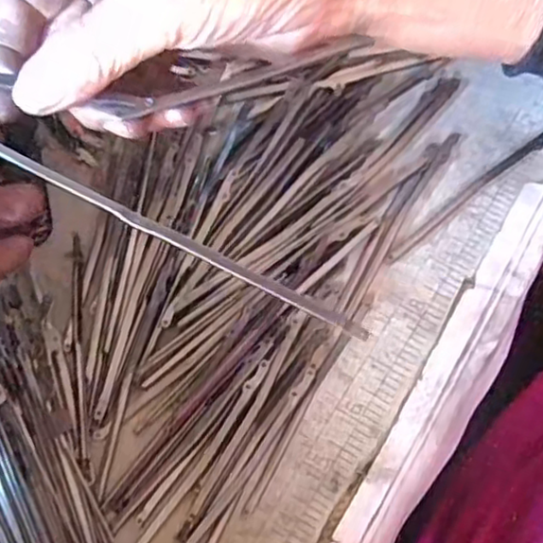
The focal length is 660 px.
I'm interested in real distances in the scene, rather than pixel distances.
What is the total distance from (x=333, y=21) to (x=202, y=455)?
0.527 ft

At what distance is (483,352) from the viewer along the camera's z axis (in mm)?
267

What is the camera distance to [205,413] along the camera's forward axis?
0.248 meters

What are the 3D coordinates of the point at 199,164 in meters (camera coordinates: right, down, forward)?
(-0.031, -0.042, 0.284)

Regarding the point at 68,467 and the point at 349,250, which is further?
the point at 349,250

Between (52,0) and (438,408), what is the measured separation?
0.648 ft

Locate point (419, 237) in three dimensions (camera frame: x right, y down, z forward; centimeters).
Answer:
(6.1, -1.1, 28.7)

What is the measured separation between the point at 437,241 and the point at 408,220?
15 mm

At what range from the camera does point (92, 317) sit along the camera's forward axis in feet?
0.859

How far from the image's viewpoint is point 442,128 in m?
0.306

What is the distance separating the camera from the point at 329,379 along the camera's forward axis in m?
0.262

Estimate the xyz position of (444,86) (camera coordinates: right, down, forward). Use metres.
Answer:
(0.074, -0.077, 0.312)

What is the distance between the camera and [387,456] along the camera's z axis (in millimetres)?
248

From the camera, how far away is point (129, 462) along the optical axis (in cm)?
24.3

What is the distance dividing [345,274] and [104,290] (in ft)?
0.321

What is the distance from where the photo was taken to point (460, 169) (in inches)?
11.80

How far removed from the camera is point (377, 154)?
0.297m

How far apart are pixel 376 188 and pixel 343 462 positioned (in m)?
0.115

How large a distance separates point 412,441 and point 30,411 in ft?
0.483

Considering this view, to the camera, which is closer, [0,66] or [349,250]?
[0,66]

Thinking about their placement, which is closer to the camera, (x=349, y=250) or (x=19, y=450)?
(x=19, y=450)
